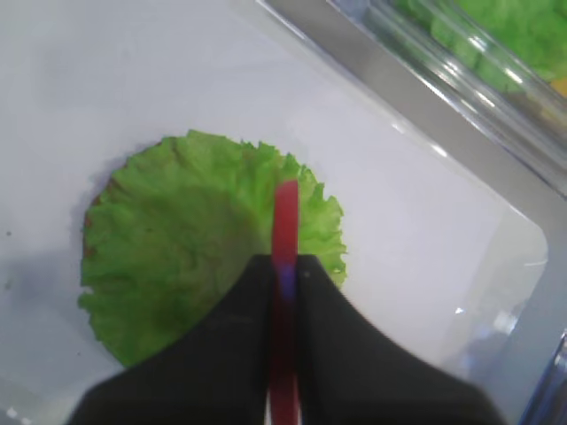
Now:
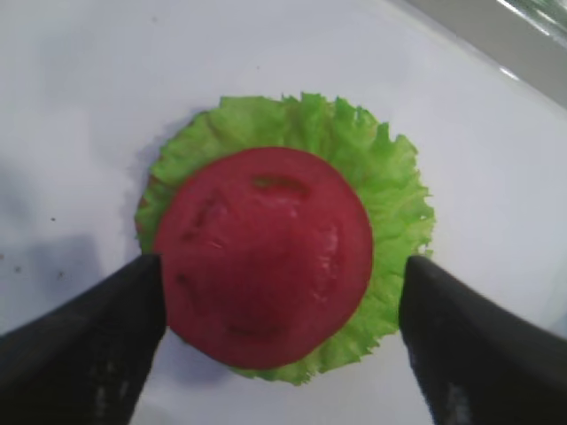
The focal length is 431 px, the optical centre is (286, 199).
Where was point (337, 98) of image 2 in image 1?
[288, 154]
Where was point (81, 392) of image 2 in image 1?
on the gripper
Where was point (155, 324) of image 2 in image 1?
on the gripper
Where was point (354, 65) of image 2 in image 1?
[304, 125]
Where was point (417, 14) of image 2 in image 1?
[358, 89]
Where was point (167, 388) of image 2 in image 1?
hidden
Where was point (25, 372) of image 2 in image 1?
on the gripper
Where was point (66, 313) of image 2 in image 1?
on the gripper
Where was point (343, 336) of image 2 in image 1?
hidden
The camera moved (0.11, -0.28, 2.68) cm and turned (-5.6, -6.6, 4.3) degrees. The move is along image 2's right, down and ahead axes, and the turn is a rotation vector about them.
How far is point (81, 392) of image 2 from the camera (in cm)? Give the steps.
Same point in image 1: it moves with the camera, so can't triangulate
Estimated depth ≈ 7.6 cm
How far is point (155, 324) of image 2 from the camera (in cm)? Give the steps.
Same point in image 1: it moves with the camera, so can't triangulate
Estimated depth ≈ 11.3 cm
